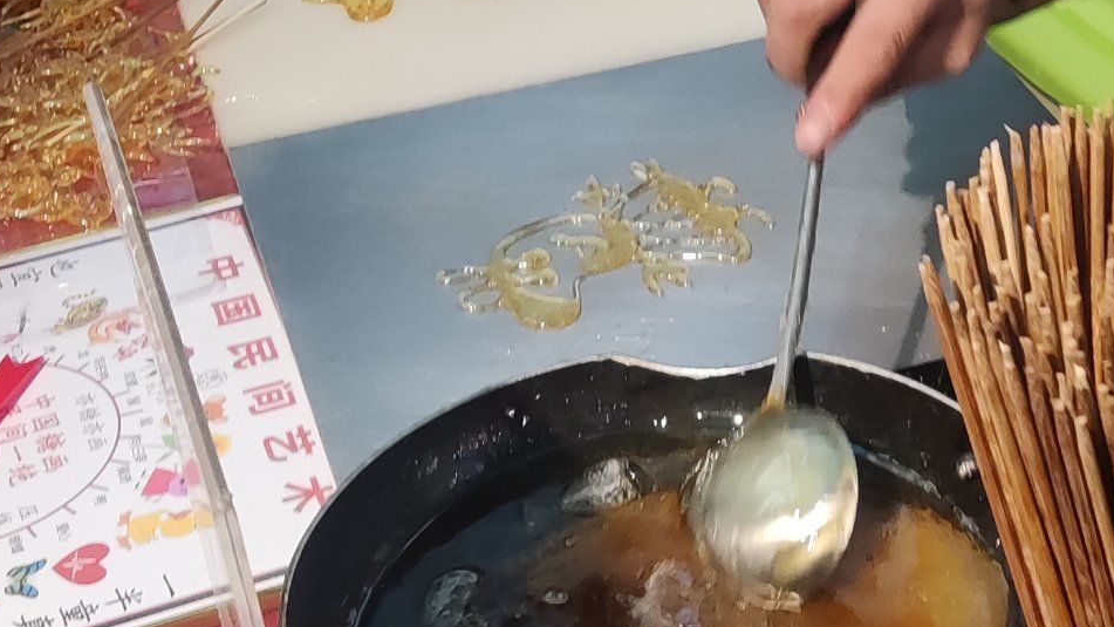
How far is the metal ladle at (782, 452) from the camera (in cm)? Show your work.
Edge pixels: (822, 163), (689, 518)
Physical span: about 13.3 cm
Apparent span = sqrt((822 - 689)^2 + (518 - 163)^2) = 379 px
Focal length: about 2310 px
Depth = focal length * physical span / apparent span = 2310 * 13.3 / 379 = 81.1 cm
